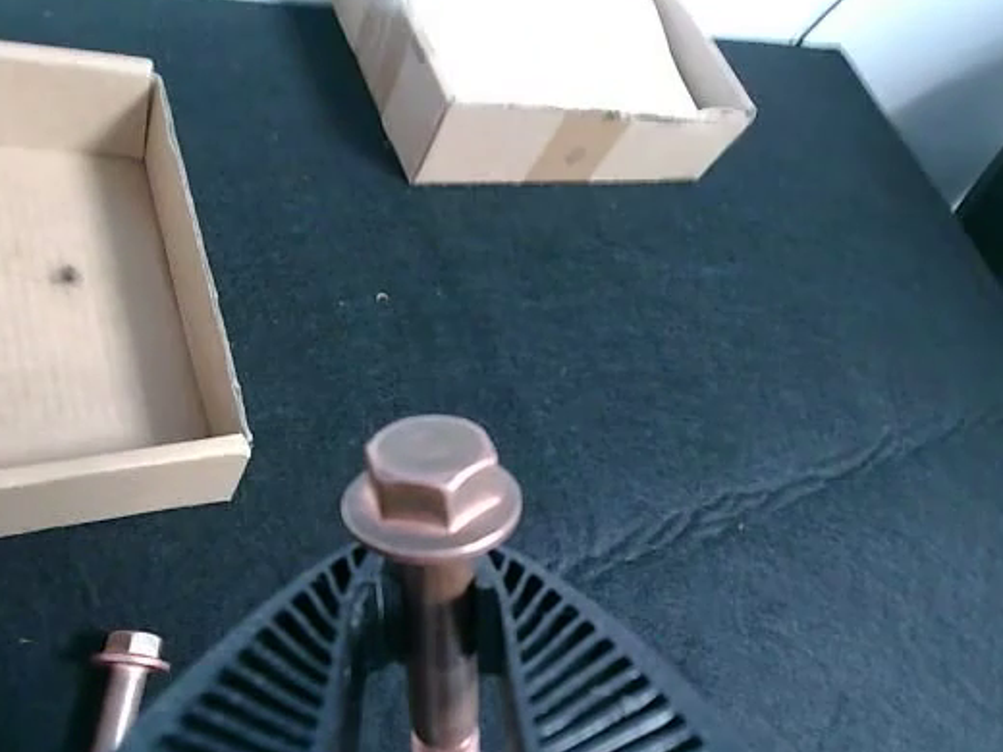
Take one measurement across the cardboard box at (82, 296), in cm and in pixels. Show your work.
Physical size ~ 14.9 cm
Edges: (82, 53), (82, 521)
Apparent size = 521 - 53 = 468 px
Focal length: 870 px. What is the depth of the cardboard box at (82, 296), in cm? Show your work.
Depth = focal length * physical size / apparent size = 870 * 14.9 / 468 = 27.7 cm
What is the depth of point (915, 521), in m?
0.433
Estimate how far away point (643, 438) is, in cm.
37.7
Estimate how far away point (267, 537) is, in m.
0.284
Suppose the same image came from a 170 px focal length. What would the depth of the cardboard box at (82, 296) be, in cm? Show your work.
Depth = focal length * physical size / apparent size = 170 * 14.9 / 468 = 5.4 cm
